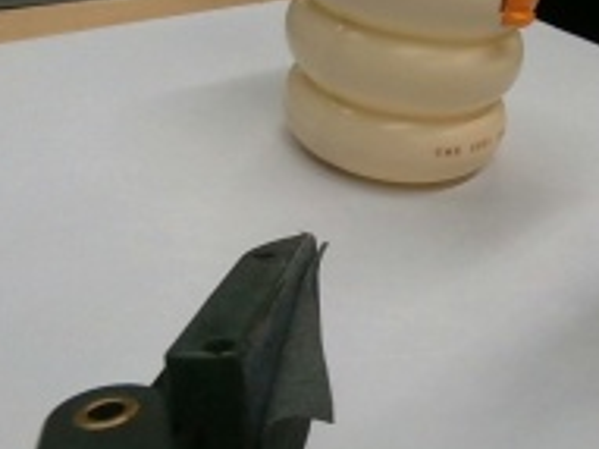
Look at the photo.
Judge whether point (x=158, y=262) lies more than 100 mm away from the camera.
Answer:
Yes
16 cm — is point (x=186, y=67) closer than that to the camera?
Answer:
No
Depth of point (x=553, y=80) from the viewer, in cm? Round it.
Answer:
41 cm
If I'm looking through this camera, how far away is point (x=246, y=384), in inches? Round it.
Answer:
3 in
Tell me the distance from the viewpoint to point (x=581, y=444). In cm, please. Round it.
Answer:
19 cm
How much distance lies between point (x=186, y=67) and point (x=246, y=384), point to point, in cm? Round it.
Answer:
33 cm
